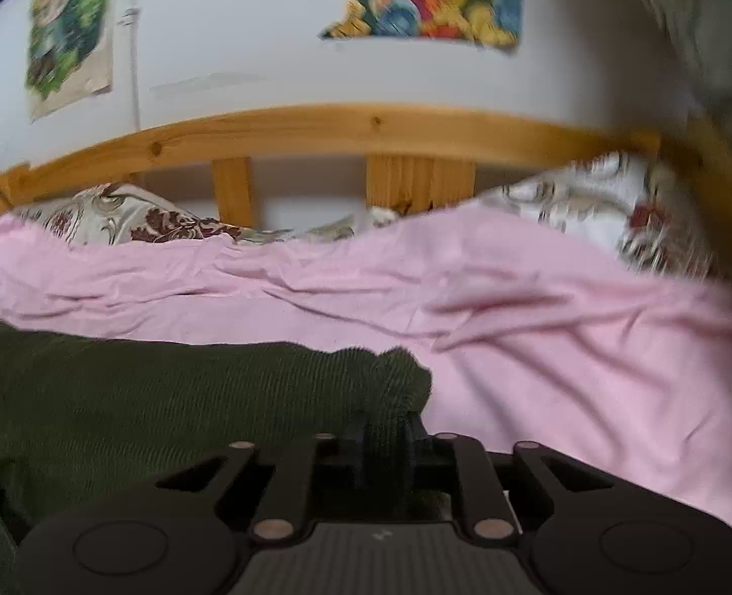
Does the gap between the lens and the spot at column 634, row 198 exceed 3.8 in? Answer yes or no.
yes

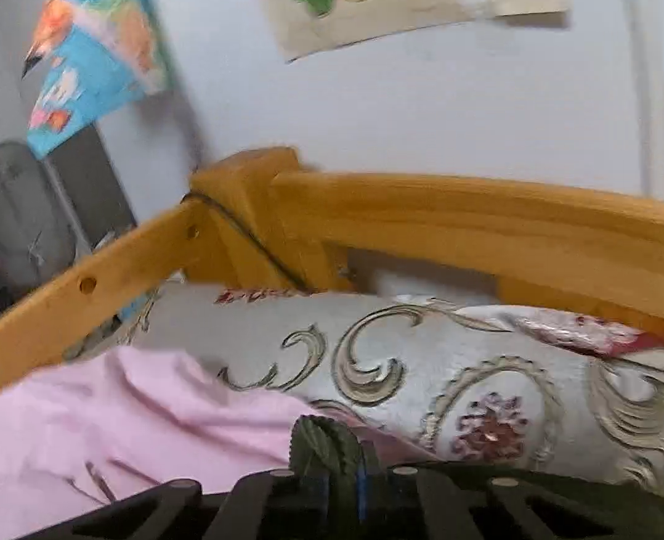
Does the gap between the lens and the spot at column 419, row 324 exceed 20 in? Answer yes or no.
no

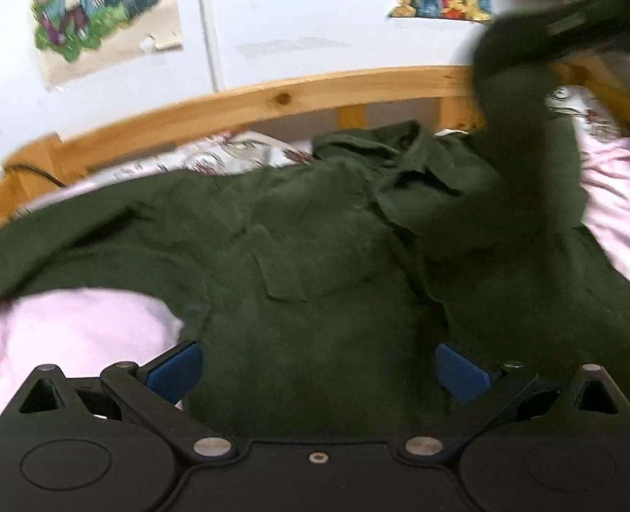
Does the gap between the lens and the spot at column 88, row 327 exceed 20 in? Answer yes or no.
no

